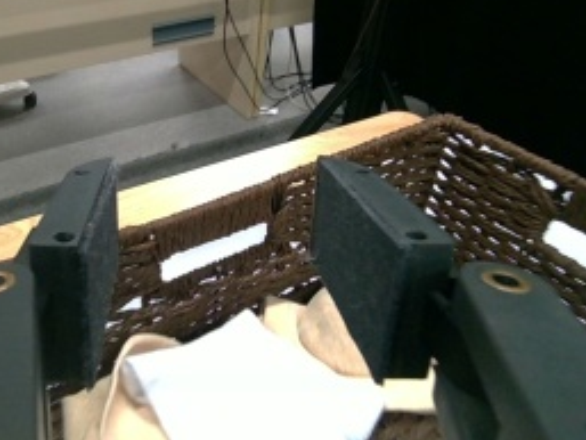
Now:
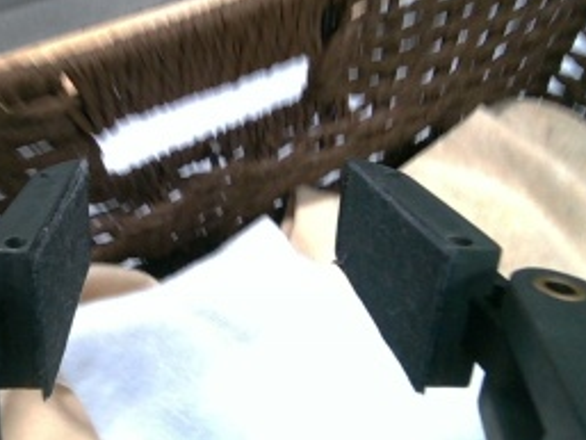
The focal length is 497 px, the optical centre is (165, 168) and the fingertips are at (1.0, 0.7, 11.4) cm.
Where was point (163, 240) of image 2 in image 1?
[187, 325]
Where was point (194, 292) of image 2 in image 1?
[205, 350]
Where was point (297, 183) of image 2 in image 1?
[266, 292]
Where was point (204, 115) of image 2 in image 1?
[212, 250]
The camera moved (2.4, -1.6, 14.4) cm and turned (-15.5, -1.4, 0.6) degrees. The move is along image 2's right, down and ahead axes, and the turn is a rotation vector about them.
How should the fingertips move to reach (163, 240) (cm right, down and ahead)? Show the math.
Same point in image 1: (187, 325)
Lens distortion: small
Corrected for the turn = (187, 325) rotated by (15.5, 1.4, -0.6) degrees = (199, 185)
Parallax in y = 185 - 240 = -55 px
Pixels from centre = 185 - 168 = 17 px
Depth = (focal length * move down - pixels from centre * move ahead) / parallax = (497 * (-1.6) - 17 * 14.4) / (-55) = (-795.2 - 244.8) / (-55) = -1040 / (-55) = 18.9 cm
Right of the camera = (x - centre x) * depth / focal length = (163 - 165) * 18.9 / 497 = -0.1 cm
Down from the camera = (y - centre y) * depth / focal length = (240 - 168) * 18.9 / 497 = 2.7 cm
From the fingertips = (right, down, depth) - fingertips = (-0.1, 2.7, 18.9) - (1.0, 0.7, 11.4) = (-1.1, 2.0, 7.5) cm
Would the fingertips close on that exact spot? no
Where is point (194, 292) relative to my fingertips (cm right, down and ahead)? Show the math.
Same point in image 1: (205, 350)
Lens distortion: small
Corrected for the turn = (205, 350) rotated by (15.5, 1.4, -0.6) degrees = (216, 208)
Parallax in y = 208 - 292 = -84 px
Pixels from centre = 208 - 168 = 40 px
Depth = (focal length * move down - pixels from centre * move ahead) / parallax = (497 * (-1.6) - 40 * 14.4) / (-84) = (-795.2 - 576) / (-84) = -1371.2 / (-84) = 16.3 cm
Right of the camera = (x - centre x) * depth / focal length = (194 - 165) * 16.3 / 497 = 1.0 cm
Down from the camera = (y - centre y) * depth / focal length = (292 - 168) * 16.3 / 497 = 4.1 cm
From the fingertips = (right, down, depth) - fingertips = (1.0, 4.1, 16.3) - (1.0, 0.7, 11.4) = (0.0, 3.4, 4.9) cm
Would the fingertips close on that exact spot? no
